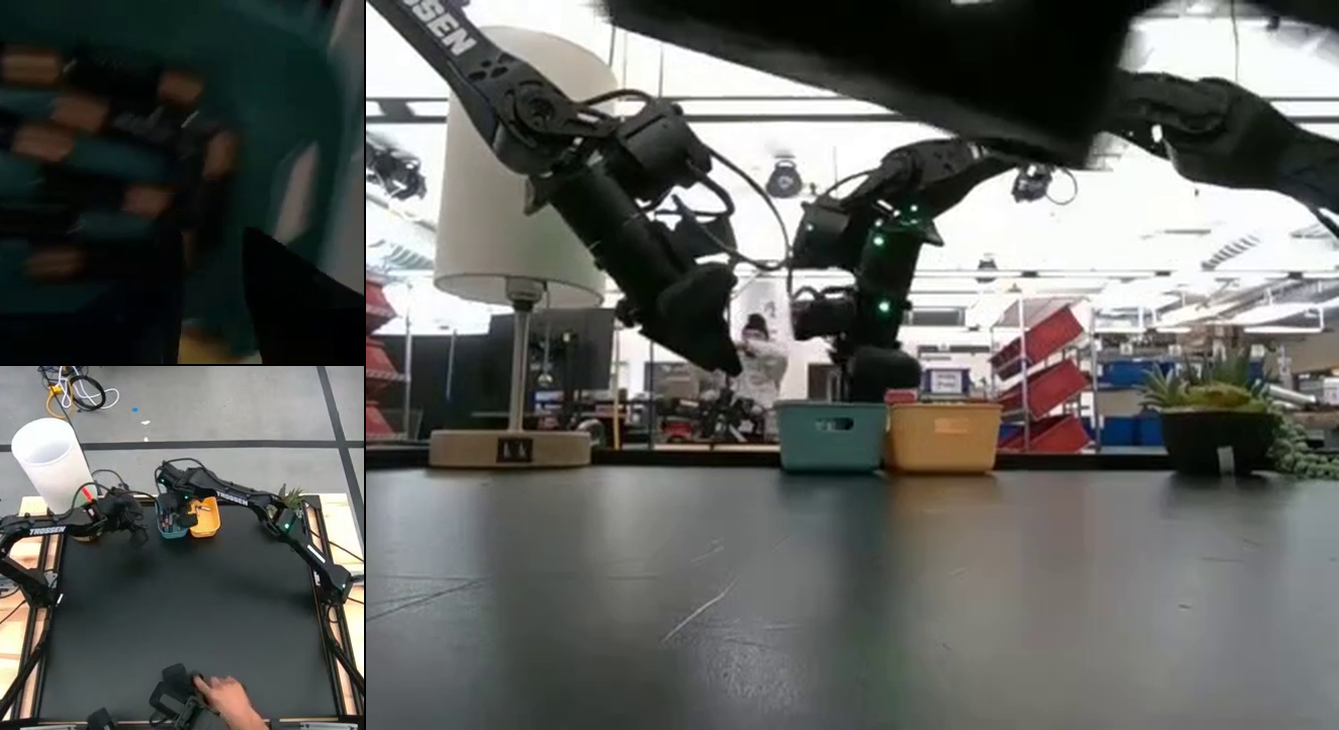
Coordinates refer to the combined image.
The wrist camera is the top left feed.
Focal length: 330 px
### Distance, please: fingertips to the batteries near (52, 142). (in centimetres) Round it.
7

